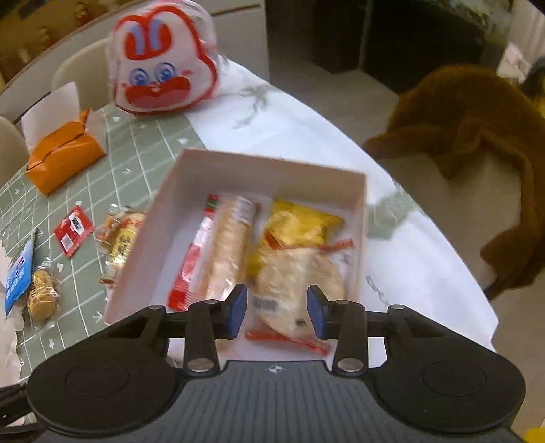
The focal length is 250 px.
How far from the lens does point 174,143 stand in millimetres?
360

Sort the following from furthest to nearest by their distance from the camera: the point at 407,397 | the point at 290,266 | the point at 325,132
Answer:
the point at 325,132
the point at 290,266
the point at 407,397

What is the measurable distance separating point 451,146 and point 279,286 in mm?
503

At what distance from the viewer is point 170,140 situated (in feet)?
1.20

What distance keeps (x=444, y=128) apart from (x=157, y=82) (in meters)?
0.58

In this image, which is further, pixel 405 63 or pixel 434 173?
pixel 405 63

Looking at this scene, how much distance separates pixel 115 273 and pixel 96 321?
0.07 m

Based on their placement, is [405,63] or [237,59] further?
[405,63]

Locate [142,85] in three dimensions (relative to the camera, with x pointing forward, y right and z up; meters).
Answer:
(0.336, -0.225, 0.244)

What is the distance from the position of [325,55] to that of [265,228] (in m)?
2.27

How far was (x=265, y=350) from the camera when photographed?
22.0cm

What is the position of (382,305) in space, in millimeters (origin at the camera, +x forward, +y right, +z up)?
(237, 110, -78)

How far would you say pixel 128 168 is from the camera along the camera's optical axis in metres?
0.34

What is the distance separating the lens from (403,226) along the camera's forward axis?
0.27 m

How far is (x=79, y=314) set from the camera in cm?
23.6

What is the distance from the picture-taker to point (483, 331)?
0.661 feet

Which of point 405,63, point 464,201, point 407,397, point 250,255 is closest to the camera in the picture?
point 407,397

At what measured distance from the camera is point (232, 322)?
3.49 inches

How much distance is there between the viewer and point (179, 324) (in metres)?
0.08

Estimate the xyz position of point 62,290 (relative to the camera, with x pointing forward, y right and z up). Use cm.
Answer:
(25.0, -29.3, -8.3)

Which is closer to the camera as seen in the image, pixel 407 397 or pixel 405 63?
pixel 407 397

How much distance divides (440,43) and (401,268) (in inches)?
71.46

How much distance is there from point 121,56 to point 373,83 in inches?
85.06
